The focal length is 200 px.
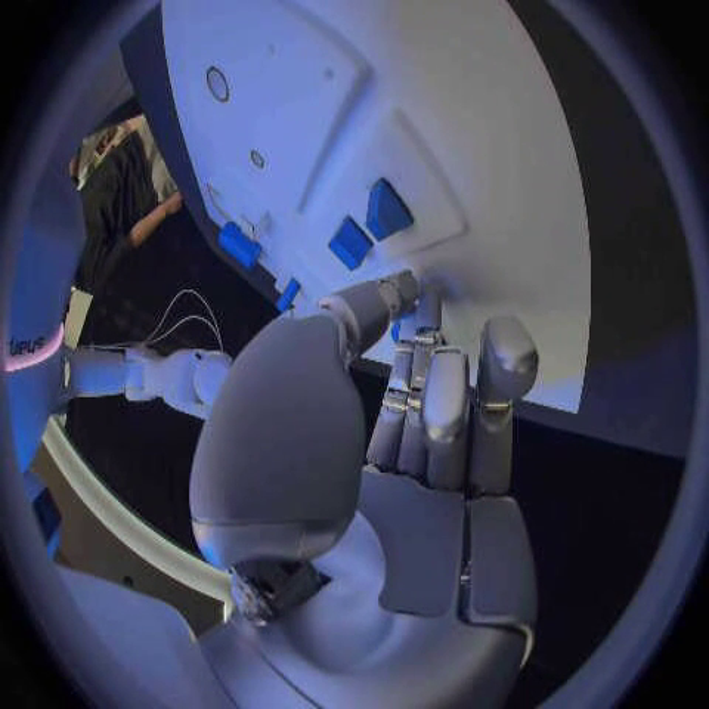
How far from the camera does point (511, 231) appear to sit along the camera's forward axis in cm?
6.8

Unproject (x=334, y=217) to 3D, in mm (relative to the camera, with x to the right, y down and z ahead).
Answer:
(-15, -76, 126)

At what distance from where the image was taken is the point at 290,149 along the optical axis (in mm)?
90

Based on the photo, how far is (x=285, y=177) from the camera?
111mm

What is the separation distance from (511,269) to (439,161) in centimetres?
5.7

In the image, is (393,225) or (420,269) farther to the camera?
(420,269)

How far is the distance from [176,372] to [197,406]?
0.07 metres

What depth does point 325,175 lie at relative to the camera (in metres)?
0.10

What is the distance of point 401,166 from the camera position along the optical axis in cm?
7.2

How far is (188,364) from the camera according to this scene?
1.097ft

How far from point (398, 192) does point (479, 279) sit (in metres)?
0.06

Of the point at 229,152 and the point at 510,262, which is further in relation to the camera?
the point at 229,152

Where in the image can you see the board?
[488,148]

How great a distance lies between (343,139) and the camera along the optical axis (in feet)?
0.26

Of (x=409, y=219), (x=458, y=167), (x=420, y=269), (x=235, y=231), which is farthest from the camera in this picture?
(x=235, y=231)

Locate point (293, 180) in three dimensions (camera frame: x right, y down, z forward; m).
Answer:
(-0.042, -0.093, 0.111)

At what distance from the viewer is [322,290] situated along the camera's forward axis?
0.24m

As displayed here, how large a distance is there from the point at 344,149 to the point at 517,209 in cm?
8.4
